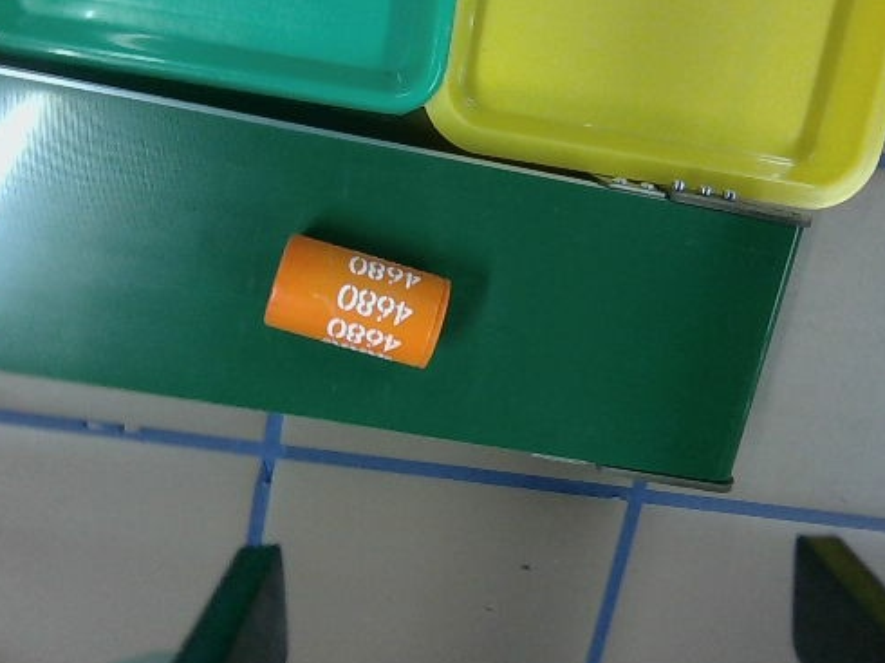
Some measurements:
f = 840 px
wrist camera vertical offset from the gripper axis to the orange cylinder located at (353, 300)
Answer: Up 1.0 cm.
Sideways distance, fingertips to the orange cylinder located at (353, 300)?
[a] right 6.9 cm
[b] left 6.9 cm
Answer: [b] left 6.9 cm
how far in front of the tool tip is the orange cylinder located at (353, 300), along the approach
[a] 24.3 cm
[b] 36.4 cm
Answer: [a] 24.3 cm
